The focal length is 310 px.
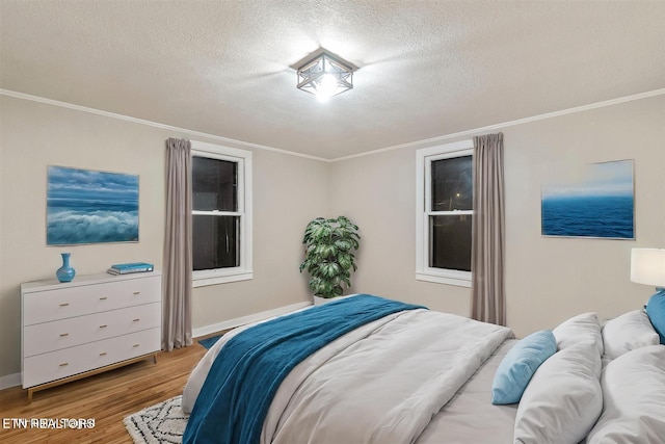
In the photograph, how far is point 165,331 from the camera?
3475 millimetres

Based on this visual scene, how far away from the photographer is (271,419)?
1444mm

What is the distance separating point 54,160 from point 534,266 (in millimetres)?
4805

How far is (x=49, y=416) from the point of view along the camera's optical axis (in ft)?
7.47

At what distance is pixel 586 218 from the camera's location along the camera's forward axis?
2.96 metres

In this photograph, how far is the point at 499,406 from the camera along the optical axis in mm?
1308

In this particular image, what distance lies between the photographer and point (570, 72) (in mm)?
2285

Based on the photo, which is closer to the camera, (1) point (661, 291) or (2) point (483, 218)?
(1) point (661, 291)

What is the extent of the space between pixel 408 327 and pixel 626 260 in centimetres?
221

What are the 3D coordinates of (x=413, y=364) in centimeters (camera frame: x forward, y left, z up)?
(162, -42, -74)

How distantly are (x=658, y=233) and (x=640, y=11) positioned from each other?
6.33 ft

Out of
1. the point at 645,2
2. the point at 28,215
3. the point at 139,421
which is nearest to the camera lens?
the point at 645,2

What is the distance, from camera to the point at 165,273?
3514mm

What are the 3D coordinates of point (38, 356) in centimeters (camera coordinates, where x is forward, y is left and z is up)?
(247, 232, -106)

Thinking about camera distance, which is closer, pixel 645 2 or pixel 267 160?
pixel 645 2

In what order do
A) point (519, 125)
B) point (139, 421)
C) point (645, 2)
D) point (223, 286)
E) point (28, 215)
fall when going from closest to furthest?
point (645, 2) < point (139, 421) < point (28, 215) < point (519, 125) < point (223, 286)

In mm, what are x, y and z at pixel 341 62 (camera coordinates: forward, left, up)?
(2117, -60, 1079)

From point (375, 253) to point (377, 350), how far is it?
3.01 m

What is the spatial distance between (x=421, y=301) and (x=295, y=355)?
2.90m

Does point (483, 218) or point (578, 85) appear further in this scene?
point (483, 218)

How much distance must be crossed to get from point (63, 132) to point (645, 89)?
5123 millimetres

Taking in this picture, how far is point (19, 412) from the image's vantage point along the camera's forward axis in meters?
2.32

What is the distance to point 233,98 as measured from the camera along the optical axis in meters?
2.77
